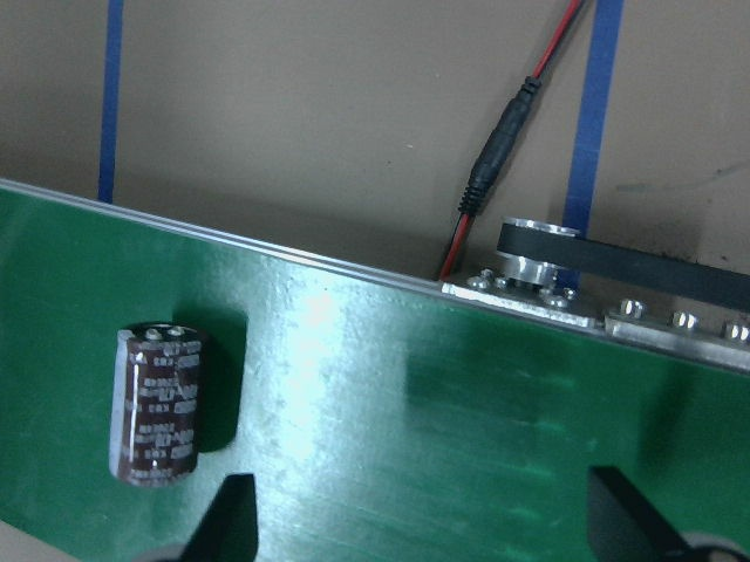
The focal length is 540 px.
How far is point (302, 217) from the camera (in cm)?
26.3
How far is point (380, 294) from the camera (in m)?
0.18
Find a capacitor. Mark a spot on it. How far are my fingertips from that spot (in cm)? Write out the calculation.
Where the fingertips would meet: at (418, 480), depth: about 16.0 cm
Capacitor: at (159, 354), depth: about 18.2 cm
Forward = object depth - fingertip depth = 18.2 - 16.0 = 2.2 cm
Right of the fingertips: about -8.6 cm
Down from the fingertips: about -3.4 cm
Distance = sqrt(forward^2 + right^2 + down^2) = sqrt(2.2^2 + (-8.6)^2 + (-3.4)^2) = 9.5 cm
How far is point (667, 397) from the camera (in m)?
0.15
